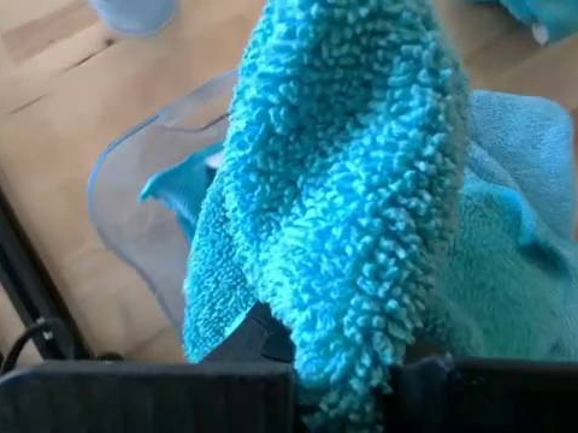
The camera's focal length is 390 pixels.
What distance separates the spot at (71,348) from the camera? In inches, please. Leave out the unit.
Answer: 10.0
Guess how far the spot at (19,274) is from the lens. In inches, please. Leave out the unit.
Answer: 10.0
Need the closer of the spot at (452,143) and the spot at (29,284) to the camera.
Answer: spot at (452,143)
Of the spot at (118,349) and the spot at (358,47), is the latter farther from the camera?
Answer: nope
Give me the depth of the spot at (186,67). In inches, please. Leave out the unit.
Answer: 10.8
What is the true 3D distance from the spot at (71,348) to the spot at (358,47)? In inches, please. Leave out the unit.
Answer: 10.6
